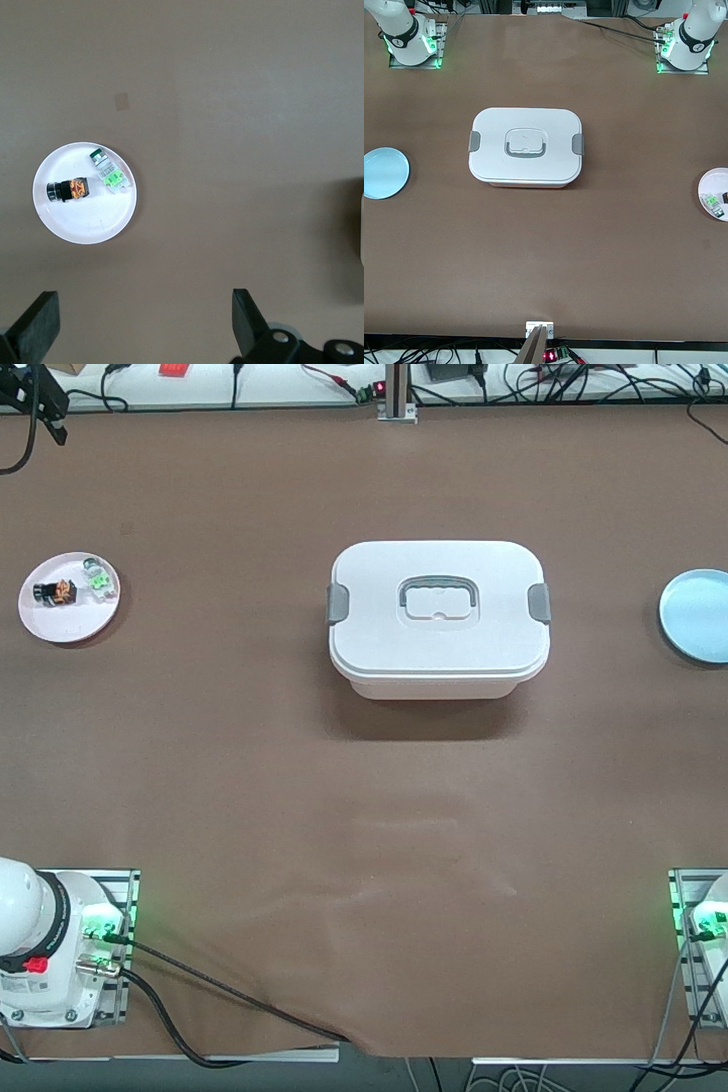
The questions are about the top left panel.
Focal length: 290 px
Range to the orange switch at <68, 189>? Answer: 19.7 inches
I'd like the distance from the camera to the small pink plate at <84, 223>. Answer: 21.2 inches
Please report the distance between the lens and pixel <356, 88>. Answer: 21.7 inches
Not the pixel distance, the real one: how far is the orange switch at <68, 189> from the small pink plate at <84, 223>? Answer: 3.0 inches
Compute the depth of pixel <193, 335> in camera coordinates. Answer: 22.9 inches
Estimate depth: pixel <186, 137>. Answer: 21.2 inches
